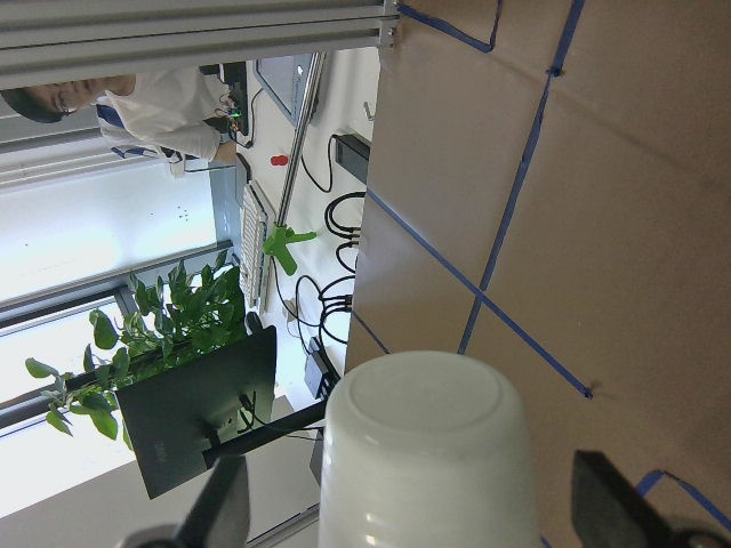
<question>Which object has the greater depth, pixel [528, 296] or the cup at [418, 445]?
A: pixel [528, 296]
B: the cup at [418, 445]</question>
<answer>A: pixel [528, 296]</answer>
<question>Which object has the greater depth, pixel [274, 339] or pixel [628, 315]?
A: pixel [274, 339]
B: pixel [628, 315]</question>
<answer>A: pixel [274, 339]</answer>
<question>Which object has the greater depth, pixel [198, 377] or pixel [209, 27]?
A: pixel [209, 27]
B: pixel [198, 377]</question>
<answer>B: pixel [198, 377]</answer>
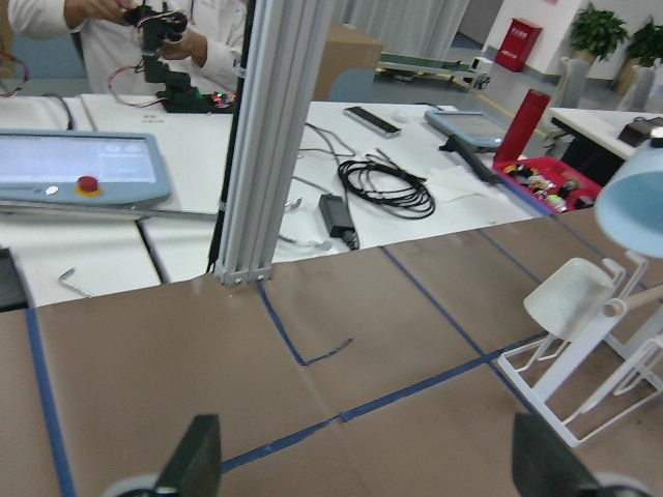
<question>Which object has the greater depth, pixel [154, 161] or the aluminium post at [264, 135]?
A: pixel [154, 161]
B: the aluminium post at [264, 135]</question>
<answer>A: pixel [154, 161]</answer>
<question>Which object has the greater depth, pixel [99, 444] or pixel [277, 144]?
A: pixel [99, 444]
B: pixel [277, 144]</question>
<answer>B: pixel [277, 144]</answer>
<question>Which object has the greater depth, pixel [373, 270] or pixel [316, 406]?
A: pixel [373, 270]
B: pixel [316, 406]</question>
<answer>A: pixel [373, 270]</answer>
